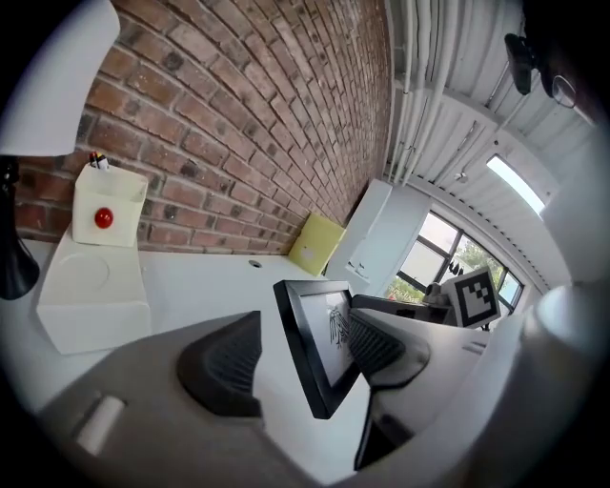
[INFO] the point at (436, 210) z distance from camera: 2351 millimetres
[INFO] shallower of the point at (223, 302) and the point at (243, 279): the point at (223, 302)
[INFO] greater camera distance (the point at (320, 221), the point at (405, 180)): the point at (405, 180)
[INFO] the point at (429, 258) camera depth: 2428 millimetres
